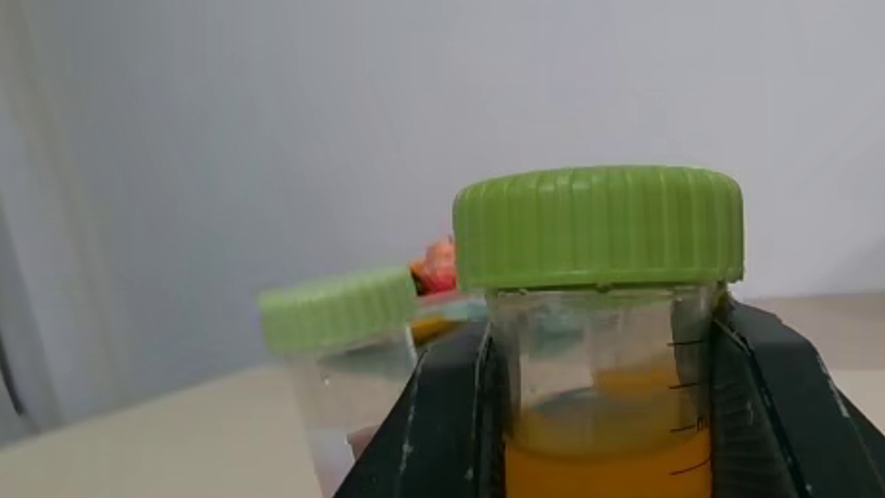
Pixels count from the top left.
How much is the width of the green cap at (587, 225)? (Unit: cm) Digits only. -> 1.2
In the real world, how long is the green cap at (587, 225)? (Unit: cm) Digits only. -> 3.2
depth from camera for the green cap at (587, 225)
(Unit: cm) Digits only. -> 7.6
